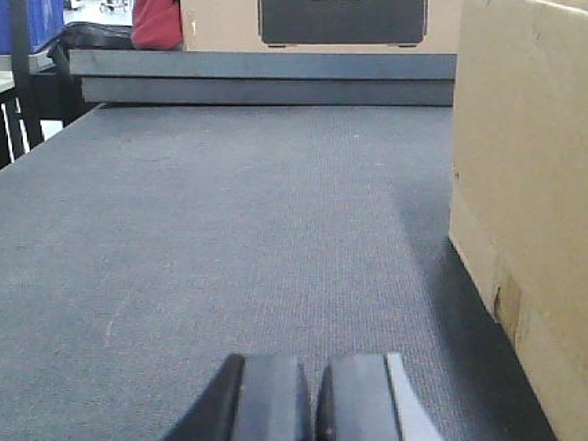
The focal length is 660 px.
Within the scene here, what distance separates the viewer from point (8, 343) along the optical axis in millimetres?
425

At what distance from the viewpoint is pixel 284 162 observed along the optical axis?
30.90 inches

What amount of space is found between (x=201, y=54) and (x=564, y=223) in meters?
0.837

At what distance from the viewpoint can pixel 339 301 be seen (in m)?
0.469

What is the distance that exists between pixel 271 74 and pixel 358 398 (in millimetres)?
1010

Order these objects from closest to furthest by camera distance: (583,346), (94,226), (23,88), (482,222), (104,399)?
1. (583,346)
2. (104,399)
3. (482,222)
4. (94,226)
5. (23,88)

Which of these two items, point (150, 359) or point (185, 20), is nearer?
point (150, 359)

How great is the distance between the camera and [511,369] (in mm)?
391

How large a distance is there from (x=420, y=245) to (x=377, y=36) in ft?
1.996

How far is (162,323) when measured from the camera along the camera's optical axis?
1.462ft

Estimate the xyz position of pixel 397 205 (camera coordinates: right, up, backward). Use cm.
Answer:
(10.1, 1.5, -64.5)

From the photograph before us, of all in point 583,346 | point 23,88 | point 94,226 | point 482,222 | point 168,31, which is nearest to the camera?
point 583,346

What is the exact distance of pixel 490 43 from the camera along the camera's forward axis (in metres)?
0.424

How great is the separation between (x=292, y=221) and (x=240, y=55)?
1.711 ft

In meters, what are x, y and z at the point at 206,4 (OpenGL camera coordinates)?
(-0.137, 0.339, -1.042)

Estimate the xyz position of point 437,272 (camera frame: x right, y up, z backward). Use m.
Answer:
(0.110, -0.040, -0.510)

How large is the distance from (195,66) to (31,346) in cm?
71.3

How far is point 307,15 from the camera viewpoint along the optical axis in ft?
3.463

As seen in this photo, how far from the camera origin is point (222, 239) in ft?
1.881

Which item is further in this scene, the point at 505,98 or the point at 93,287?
the point at 93,287

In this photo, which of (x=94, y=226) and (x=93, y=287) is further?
(x=94, y=226)

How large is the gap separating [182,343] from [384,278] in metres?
0.163

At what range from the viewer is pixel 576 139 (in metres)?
0.291
